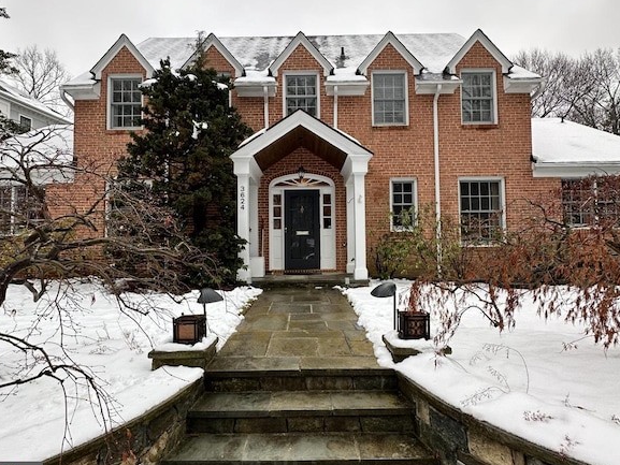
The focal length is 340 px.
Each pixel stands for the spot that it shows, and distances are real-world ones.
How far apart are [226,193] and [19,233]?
5.31m

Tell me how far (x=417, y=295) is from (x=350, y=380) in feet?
3.48

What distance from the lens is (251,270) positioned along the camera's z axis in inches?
343

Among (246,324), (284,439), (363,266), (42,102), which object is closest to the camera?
(284,439)

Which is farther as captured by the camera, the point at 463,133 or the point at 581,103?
the point at 581,103

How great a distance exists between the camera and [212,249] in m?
7.31

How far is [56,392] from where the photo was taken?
2.62 meters

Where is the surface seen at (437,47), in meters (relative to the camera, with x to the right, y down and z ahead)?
(4.31, -6.24, 11.40)

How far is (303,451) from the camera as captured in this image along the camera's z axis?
271 centimetres

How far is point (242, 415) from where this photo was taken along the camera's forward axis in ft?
9.64

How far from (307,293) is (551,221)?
5.20m

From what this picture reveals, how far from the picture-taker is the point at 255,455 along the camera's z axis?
2654 mm

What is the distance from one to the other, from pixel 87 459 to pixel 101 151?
9.47m

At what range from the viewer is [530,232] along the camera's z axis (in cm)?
311

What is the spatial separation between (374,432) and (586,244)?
2.26 m

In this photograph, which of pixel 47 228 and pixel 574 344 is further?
pixel 574 344

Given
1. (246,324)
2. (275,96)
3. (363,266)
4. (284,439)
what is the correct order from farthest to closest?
1. (275,96)
2. (363,266)
3. (246,324)
4. (284,439)

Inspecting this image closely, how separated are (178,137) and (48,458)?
6528 millimetres

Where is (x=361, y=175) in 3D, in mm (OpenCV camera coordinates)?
(1228, -1363, 8053)

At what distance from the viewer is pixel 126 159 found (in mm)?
7101

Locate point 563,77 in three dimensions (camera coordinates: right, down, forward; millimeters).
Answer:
(15060, -9203, 20252)

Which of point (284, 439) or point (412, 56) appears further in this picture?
point (412, 56)

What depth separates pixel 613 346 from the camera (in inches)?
136
